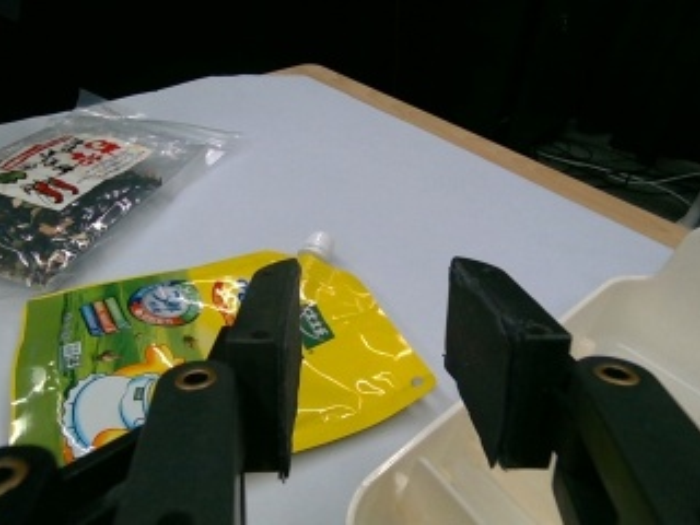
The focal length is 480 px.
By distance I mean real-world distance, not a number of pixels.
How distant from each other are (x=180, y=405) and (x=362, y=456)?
0.194 m

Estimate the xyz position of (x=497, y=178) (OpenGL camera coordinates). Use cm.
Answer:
(13.9, 7.9, -45.2)

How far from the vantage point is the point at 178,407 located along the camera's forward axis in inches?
2.44

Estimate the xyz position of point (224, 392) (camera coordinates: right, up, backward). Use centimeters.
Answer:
(-1.7, -1.8, -6.5)

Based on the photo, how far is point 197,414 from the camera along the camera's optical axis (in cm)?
6.1

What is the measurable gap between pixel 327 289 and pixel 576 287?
0.582 feet

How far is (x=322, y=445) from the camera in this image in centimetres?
23.4

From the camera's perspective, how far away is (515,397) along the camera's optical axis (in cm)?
7.4

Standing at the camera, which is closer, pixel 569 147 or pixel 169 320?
pixel 169 320

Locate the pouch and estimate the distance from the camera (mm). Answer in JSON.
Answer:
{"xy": [202, 329], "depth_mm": 275}

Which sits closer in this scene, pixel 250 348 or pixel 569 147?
pixel 250 348

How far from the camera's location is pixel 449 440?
0.205m

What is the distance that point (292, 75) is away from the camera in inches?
25.05

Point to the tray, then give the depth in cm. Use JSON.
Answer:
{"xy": [661, 362], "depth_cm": 27.6}

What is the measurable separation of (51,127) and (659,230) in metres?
0.585

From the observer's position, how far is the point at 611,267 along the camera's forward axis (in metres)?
0.358

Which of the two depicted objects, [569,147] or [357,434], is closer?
[357,434]

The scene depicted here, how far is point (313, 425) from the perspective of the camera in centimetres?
23.7

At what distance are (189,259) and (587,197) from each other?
1.199 feet
